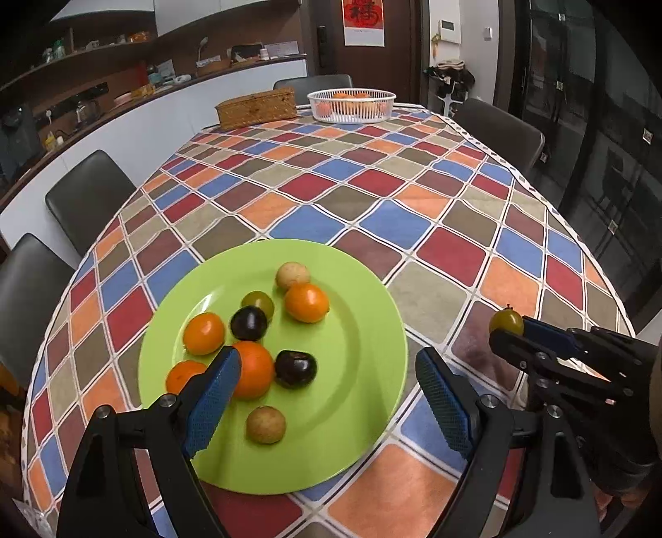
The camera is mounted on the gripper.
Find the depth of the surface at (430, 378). Roughly 98 mm.
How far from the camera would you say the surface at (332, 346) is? Looks like 190 mm.
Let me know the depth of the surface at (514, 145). Its depth is about 408 mm.
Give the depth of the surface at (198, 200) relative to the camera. Depth: 369 mm.
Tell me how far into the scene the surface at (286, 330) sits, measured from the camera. It's about 202 mm away.
